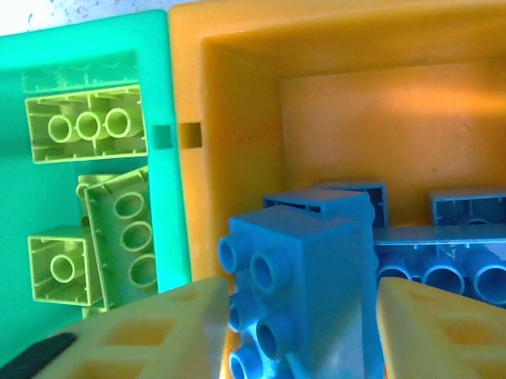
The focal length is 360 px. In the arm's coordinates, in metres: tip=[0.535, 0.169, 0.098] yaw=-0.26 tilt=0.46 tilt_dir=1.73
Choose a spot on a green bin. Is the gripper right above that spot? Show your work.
Green bin: pixel (167, 56)
Going straight down, the gripper lands at: (302, 295)
Offset right in the image ≈ -0.037 m
Offset up in the image ≈ 0.063 m
Image right, in the arm's axes = (cos(yaw), sin(yaw)) = (cos(-0.26), sin(-0.26)) = (0.966, -0.257)
Image up, in the arm's axes = (-sin(yaw), cos(yaw)) = (0.257, 0.966)
Move = offset right * image right + offset up * image up = -0.037 * (0.966, -0.257) + 0.063 * (0.257, 0.966) = (-0.020, 0.070) m
Goal = tip + move = (0.535, 0.169) + (-0.020, 0.070) = (0.515, 0.239) m
Length of the move = sqrt((-0.020)^2 + 0.070^2) = 0.073 m
Lined up (within 0.02 m)? 0.073 >= 0.02, so no
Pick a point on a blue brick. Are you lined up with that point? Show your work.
Blue brick: pixel (305, 259)
Going straight down, the gripper lands at: (302, 295)
Offset right in the image ≈ 0.004 m
Offset up in the image ≈ 0.013 m
Image right, in the arm's axes = (cos(yaw), sin(yaw)) = (cos(-0.26), sin(-0.26)) = (0.966, -0.257)
Image up, in the arm's axes = (-sin(yaw), cos(yaw)) = (0.257, 0.966)
Move = offset right * image right + offset up * image up = 0.004 * (0.966, -0.257) + 0.013 * (0.257, 0.966) = (0.007, 0.012) m
Goal = tip + move = (0.535, 0.169) + (0.007, 0.012) = (0.542, 0.181) m
Length of the move = sqrt(0.007^2 + 0.012^2) = 0.014 m
Lined up (within 0.02 m)? 0.014 < 0.02, so yes
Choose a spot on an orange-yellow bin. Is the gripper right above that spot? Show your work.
Orange-yellow bin: pixel (370, 0)
Going straight down, the gripper lands at: (302, 295)
Offset right in the image ≈ 0.017 m
Offset up in the image ≈ 0.072 m
Image right, in the arm's axes = (cos(yaw), sin(yaw)) = (cos(-0.26), sin(-0.26)) = (0.966, -0.257)
Image up, in the arm's axes = (-sin(yaw), cos(yaw)) = (0.257, 0.966)
Move = offset right * image right + offset up * image up = 0.017 * (0.966, -0.257) + 0.072 * (0.257, 0.966) = (0.035, 0.065) m
Goal = tip + move = (0.535, 0.169) + (0.035, 0.065) = (0.570, 0.234) m
Length of the move = sqrt(0.035^2 + 0.065^2) = 0.074 m
Lined up (within 0.02 m)? 0.074 >= 0.02, so no
